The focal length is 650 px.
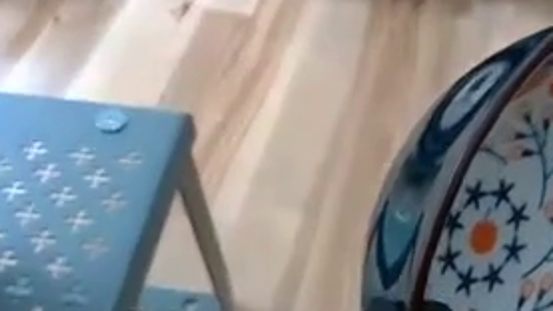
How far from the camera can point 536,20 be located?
1.485 ft

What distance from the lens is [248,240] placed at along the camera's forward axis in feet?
1.153

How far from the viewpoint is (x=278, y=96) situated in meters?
0.420

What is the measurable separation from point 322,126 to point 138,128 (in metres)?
0.193

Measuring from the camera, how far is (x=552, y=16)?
1.492 feet

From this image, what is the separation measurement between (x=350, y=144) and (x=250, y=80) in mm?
84

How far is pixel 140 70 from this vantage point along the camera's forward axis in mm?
443

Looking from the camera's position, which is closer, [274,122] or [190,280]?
[190,280]

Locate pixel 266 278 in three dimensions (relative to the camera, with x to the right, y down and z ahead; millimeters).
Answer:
(-4, 64, 336)

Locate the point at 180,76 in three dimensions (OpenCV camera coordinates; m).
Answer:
(-0.060, -0.050, 0.438)

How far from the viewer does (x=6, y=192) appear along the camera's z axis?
208 millimetres

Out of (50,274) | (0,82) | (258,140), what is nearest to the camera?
(50,274)

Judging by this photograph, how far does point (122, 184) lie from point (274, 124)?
0.673ft

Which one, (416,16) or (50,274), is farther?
(416,16)

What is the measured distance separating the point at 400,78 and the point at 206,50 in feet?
0.430

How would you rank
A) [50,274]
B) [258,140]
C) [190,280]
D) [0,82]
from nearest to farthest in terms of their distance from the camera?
[50,274], [190,280], [258,140], [0,82]

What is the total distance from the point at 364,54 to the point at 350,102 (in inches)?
1.81

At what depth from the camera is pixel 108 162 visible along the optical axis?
0.700 feet

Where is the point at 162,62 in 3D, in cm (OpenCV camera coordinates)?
(-7.3, -6.0, 44.7)

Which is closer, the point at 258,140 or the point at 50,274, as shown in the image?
the point at 50,274

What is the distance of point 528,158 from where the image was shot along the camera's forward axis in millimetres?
147

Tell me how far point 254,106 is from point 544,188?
0.278m

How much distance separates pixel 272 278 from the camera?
13.20 inches
